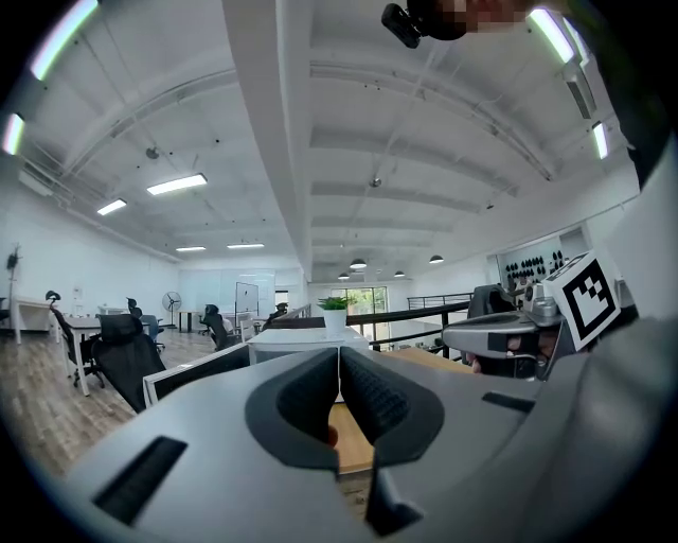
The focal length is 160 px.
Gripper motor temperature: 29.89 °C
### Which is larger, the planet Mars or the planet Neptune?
Neptune

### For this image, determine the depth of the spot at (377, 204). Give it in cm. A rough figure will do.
461 cm

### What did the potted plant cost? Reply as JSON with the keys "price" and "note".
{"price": null, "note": "The photo doesn't show what the plant cost."}

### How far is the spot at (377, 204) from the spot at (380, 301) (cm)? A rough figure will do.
424 cm

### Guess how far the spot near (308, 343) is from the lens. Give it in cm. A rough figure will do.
55 cm

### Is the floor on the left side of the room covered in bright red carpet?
No, it looks like wood.

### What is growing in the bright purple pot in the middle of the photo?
The pot is white; it holds a green leafy plant.

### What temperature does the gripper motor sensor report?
29.89 °C

